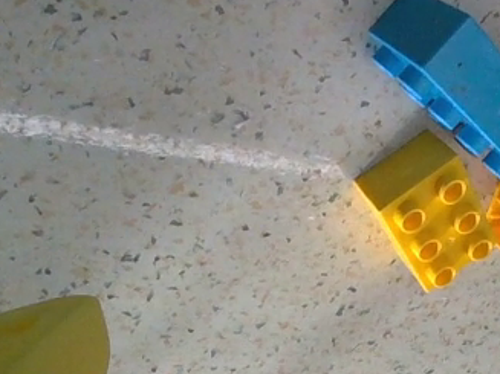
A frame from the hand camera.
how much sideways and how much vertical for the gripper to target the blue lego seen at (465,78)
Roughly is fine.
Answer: 4 cm to the right, 1 cm up.
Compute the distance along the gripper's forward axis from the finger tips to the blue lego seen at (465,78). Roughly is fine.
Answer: ~8 cm.
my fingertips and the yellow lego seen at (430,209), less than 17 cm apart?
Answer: Yes.
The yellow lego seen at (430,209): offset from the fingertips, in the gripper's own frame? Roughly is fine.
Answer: 3 cm to the right, 4 cm down, 9 cm forward.
